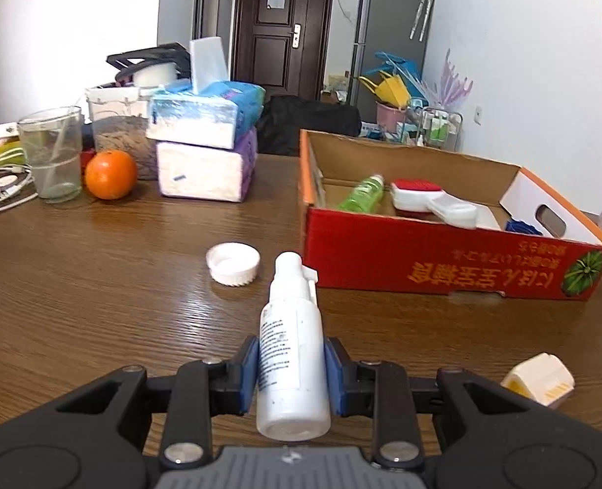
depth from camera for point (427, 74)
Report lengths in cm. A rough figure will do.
Approximately 250 centimetres
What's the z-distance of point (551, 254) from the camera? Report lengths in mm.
Approximately 278 millimetres
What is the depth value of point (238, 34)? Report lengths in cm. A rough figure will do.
Approximately 402 centimetres
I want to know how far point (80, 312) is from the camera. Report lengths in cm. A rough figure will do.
Approximately 24 centimetres
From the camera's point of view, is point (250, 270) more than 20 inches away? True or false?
False
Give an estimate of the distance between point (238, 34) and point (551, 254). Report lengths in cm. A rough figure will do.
Approximately 468 centimetres
